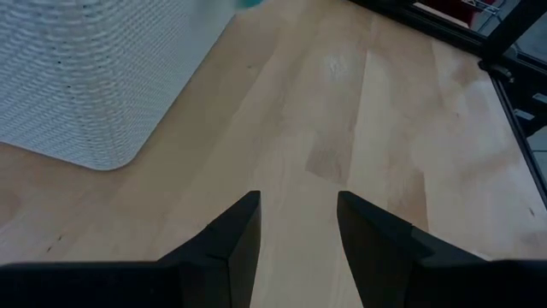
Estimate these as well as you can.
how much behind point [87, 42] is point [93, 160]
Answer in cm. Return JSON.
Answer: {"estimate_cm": 7.2}
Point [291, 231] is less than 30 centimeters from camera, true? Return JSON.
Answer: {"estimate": true}
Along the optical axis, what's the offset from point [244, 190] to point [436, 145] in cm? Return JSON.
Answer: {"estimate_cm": 11.1}
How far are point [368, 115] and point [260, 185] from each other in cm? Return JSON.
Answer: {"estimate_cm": 17.9}
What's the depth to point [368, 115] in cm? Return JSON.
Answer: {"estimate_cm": 33.7}
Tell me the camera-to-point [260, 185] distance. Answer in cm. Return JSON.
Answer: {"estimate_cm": 23.4}
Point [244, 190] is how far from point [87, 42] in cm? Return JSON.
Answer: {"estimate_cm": 14.4}
